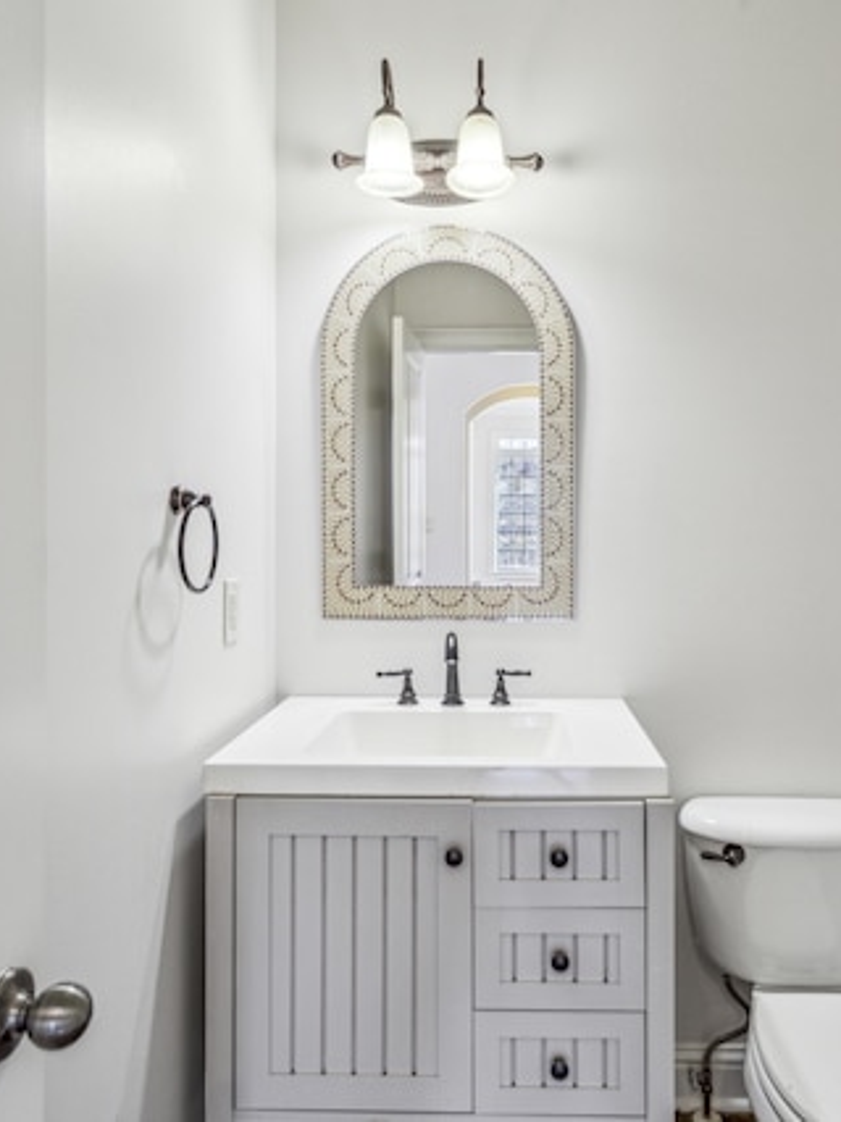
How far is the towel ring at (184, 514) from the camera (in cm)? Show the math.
Edges: (190, 489), (202, 594)
Real span: about 17.2 cm
Apparent span = sqrt((202 - 190)^2 + (594 - 489)^2) = 106 px
Focal length: about 830 px
Depth = focal length * real span / apparent span = 830 * 17.2 / 106 = 134.7 cm
